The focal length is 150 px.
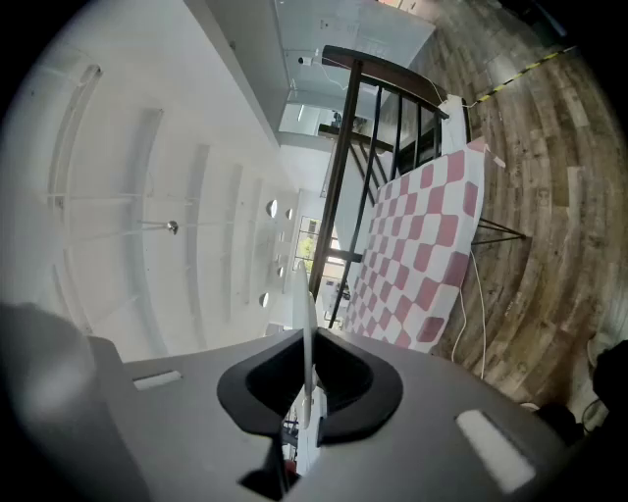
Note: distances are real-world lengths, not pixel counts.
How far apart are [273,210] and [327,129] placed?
249.0cm

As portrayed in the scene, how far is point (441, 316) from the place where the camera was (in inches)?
12.29

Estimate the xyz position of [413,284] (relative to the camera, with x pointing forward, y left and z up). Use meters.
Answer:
(0.415, -0.313, -0.101)

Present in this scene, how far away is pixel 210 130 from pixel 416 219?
3357 millimetres

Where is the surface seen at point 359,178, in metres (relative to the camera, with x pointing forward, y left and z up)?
(2.232, -0.732, 1.216)

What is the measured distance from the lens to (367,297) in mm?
720

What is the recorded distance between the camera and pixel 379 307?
587 mm

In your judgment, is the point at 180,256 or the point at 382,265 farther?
the point at 180,256

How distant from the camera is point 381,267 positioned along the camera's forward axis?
25.34 inches

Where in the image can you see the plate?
(306, 325)

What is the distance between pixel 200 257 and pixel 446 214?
419.0 cm

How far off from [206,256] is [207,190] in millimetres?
1629

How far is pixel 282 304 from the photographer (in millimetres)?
6409

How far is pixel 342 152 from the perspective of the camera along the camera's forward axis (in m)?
0.837

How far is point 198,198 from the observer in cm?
266.8

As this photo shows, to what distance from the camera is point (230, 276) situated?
14.384ft

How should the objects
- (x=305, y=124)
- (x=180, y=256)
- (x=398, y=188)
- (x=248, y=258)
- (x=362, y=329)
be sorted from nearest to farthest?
(x=398, y=188) < (x=362, y=329) < (x=180, y=256) < (x=305, y=124) < (x=248, y=258)

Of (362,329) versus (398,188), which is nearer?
(398,188)
